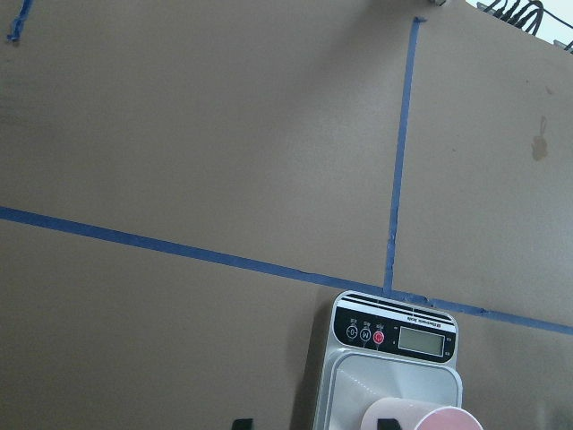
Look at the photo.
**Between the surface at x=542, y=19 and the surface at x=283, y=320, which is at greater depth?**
I'd go with the surface at x=542, y=19.

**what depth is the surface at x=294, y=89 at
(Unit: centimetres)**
Looks like 44.4 cm.

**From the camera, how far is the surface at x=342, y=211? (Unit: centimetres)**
It's about 44.0 cm away.

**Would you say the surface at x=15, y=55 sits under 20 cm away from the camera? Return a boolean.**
false

